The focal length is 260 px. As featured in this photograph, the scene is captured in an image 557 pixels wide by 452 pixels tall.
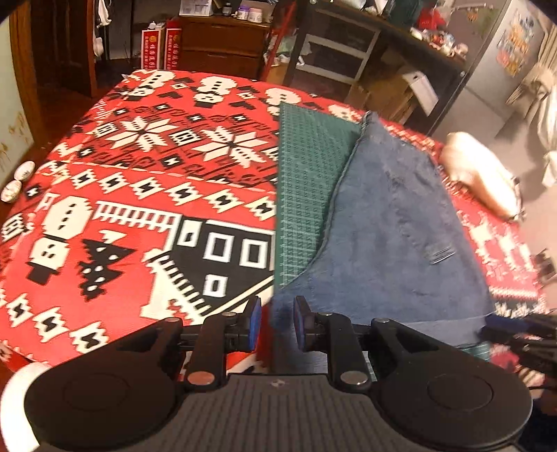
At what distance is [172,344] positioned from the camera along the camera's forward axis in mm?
74

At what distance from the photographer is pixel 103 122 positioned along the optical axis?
0.308m

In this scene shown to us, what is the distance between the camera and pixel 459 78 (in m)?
1.042

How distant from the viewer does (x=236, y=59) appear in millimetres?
1225

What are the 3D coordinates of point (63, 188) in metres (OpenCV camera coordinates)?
(-0.251, -0.049, 0.225)

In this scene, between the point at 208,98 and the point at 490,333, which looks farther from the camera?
the point at 208,98

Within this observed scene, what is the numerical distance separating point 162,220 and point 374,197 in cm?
24.1

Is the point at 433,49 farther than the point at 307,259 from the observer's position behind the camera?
Yes

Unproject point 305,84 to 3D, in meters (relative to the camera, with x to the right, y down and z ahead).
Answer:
(0.181, -0.951, 1.545)

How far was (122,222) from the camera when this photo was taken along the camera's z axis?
0.734 feet

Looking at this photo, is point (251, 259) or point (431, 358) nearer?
point (431, 358)

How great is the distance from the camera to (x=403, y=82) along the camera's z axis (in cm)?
121.4

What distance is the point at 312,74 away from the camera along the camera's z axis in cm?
148.0

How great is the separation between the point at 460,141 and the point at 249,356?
1.928ft

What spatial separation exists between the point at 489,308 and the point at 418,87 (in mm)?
1390

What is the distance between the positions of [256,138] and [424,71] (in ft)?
4.866

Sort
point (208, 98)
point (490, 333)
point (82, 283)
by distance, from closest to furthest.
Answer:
point (82, 283), point (490, 333), point (208, 98)

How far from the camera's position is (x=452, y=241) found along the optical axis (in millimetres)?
305

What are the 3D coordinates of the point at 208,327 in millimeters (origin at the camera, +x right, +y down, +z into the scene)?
(-26, 37, 87)

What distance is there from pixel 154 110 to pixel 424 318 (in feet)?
1.519

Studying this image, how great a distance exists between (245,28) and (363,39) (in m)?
0.734

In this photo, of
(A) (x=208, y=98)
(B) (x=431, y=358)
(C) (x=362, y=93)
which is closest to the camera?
(B) (x=431, y=358)

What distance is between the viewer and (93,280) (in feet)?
0.597
